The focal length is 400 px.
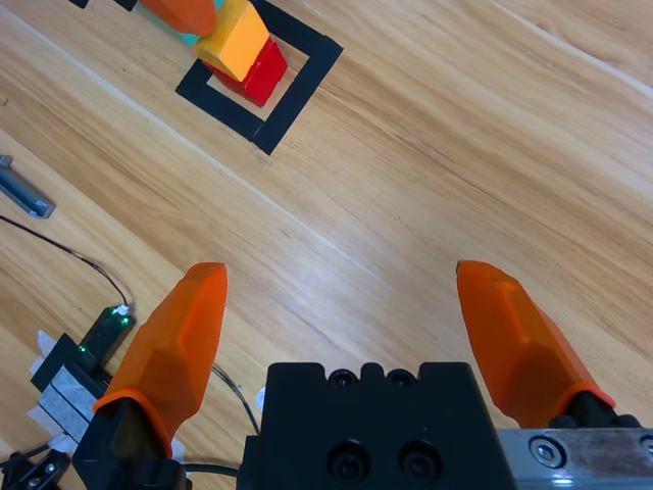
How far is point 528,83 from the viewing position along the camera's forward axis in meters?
0.290

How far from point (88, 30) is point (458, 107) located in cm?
32.5

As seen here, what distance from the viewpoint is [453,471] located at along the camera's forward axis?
0.205ft

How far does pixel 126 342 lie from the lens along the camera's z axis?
337mm

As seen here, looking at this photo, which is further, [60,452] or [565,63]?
[60,452]

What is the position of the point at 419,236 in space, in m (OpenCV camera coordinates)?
(0.070, -0.013, 0.302)

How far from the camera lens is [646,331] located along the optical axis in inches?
10.88

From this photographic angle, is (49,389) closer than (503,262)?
No

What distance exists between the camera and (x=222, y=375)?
324 millimetres

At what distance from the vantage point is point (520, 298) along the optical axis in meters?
0.113

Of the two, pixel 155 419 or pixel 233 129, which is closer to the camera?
pixel 155 419

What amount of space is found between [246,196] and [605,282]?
27.4cm

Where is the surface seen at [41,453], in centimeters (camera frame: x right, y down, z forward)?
(-25.2, 17.7, 34.9)

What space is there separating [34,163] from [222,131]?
0.181 metres

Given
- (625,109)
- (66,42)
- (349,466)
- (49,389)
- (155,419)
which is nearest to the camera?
(349,466)

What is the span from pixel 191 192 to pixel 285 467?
11.79 inches

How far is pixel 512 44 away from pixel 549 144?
79 millimetres

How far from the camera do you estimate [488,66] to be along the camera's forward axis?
0.967ft

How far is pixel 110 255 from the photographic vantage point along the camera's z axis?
34.2 cm

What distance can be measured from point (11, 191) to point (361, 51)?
0.320 meters

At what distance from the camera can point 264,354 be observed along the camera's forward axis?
319 millimetres

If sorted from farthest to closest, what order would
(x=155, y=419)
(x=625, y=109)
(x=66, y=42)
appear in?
(x=66, y=42)
(x=625, y=109)
(x=155, y=419)

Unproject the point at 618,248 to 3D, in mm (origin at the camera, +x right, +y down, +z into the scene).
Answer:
(207, -4, 280)
